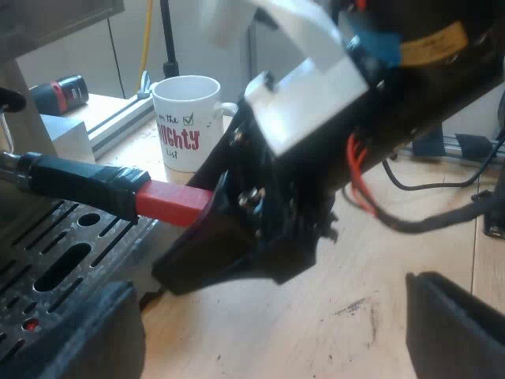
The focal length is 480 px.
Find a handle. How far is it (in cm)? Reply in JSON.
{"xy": [87, 182], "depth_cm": 28.6}
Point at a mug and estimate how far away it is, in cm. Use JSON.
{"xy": [185, 118], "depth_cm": 54.6}
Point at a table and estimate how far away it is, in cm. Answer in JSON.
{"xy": [355, 268], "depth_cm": 44.6}
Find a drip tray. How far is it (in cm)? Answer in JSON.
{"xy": [55, 260], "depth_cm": 37.8}
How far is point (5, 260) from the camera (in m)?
0.38
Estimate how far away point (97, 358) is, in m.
0.09
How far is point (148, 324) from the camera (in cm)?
39.5
